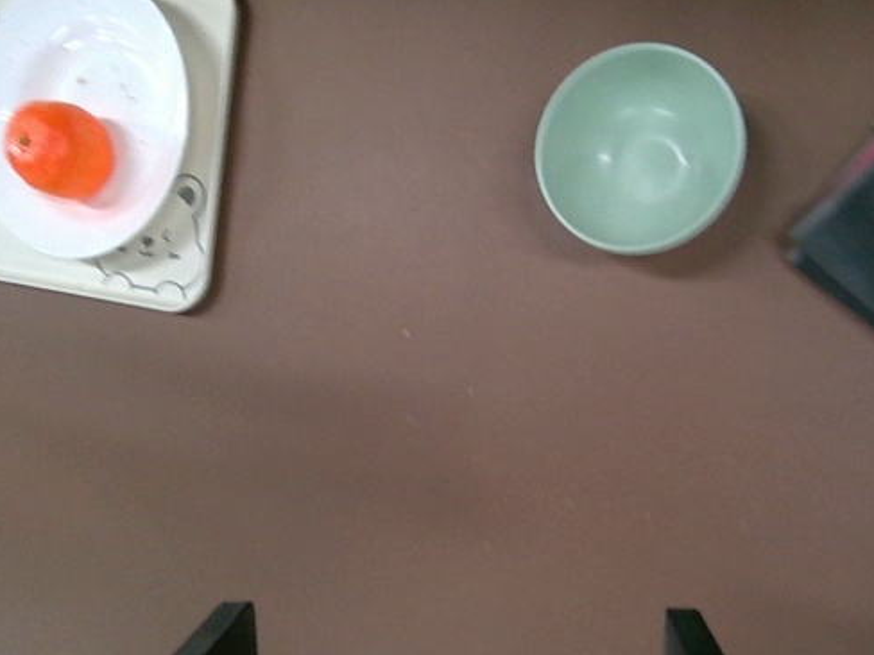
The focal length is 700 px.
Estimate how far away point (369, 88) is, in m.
0.504
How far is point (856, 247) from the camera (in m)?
0.401
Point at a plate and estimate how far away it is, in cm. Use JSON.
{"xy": [106, 47], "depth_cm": 57.2}
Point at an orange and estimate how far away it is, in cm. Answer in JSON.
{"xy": [58, 147], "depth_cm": 52.0}
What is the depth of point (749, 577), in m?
0.447
